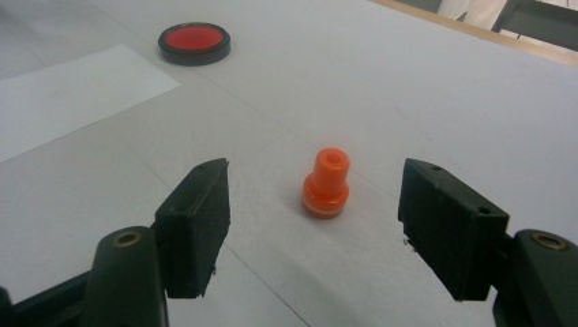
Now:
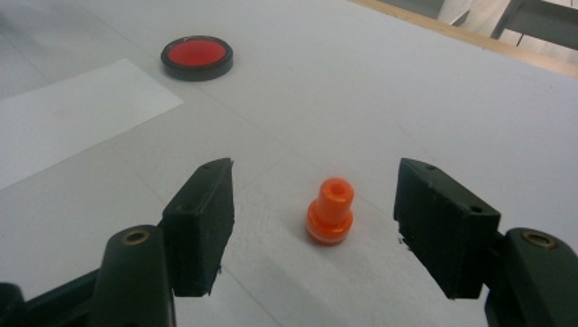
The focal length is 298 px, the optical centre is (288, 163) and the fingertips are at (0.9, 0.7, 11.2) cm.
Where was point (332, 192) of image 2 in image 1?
[328, 161]
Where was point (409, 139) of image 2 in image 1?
[406, 121]
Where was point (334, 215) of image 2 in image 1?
[330, 185]
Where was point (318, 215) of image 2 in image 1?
[314, 187]
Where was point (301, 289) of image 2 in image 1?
[298, 259]
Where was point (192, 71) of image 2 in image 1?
[190, 55]
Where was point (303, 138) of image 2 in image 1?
[300, 119]
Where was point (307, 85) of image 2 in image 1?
[304, 70]
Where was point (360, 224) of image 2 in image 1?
[357, 198]
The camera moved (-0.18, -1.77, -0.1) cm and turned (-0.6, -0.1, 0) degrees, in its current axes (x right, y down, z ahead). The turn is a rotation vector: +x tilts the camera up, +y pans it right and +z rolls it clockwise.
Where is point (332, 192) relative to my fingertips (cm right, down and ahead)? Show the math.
In image 1: (328, 161)
Lens distortion: small
Without the rotation = (328, 161) rotated by (0.6, 0.1, 0) degrees = (329, 158)
Shift in y = 158 - 192 = -34 px
Pixels from centre = 158 - 163 = -5 px
Depth = (focal length * move down - pixels from centre * move ahead) / shift = (298 * (-1.77) - (-5) * (-0.1)) / (-34) = (-527.46 - 0.5) / (-34) = -527.96 / (-34) = 15.5 cm
Right of the camera = (x - centre x) * depth / focal length = (332 - 288) * 15.5 / 298 = 2.3 cm
Down from the camera = (y - centre y) * depth / focal length = (192 - 163) * 15.5 / 298 = 1.5 cm
From the fingertips = (right, down, depth) - fingertips = (2.3, 1.5, 15.5) - (0.9, 0.7, 11.2) = (1.4, 0.8, 4.3) cm
Between the fingers? no
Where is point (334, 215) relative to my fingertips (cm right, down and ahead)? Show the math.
In image 1: (330, 185)
Lens distortion: small
Without the rotation = (330, 185) rotated by (0.6, 0.1, 0) degrees = (331, 182)
Shift in y = 182 - 215 = -33 px
Pixels from centre = 182 - 163 = 19 px
Depth = (focal length * move down - pixels from centre * move ahead) / shift = (298 * (-1.77) - 19 * (-0.1)) / (-33) = (-527.46 - (-1.9)) / (-33) = -525.56 / (-33) = 15.9 cm
Right of the camera = (x - centre x) * depth / focal length = (334 - 288) * 15.9 / 298 = 2.5 cm
Down from the camera = (y - centre y) * depth / focal length = (215 - 163) * 15.9 / 298 = 2.8 cm
From the fingertips = (right, down, depth) - fingertips = (2.5, 2.8, 15.9) - (0.9, 0.7, 11.2) = (1.6, 2.1, 4.7) cm
Between the fingers? no
